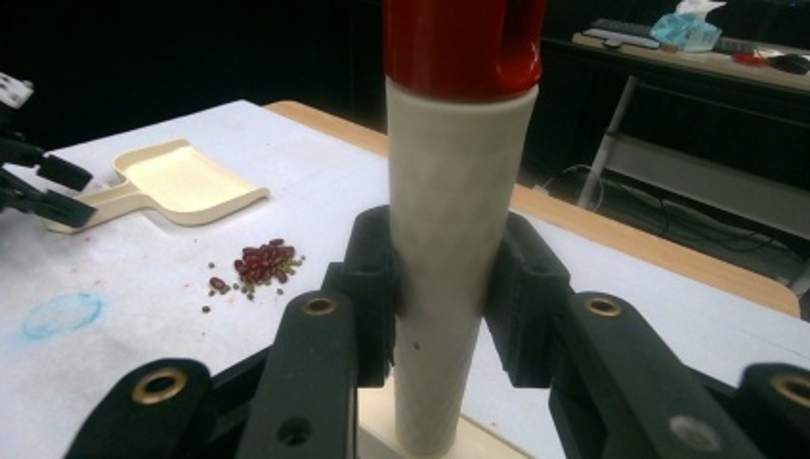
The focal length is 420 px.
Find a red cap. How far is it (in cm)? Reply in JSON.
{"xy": [463, 43], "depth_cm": 5.5}
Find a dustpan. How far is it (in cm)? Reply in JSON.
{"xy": [178, 184], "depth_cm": 47.5}
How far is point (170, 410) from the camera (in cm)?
5.3
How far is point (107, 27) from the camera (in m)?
0.98
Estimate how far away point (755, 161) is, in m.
1.37
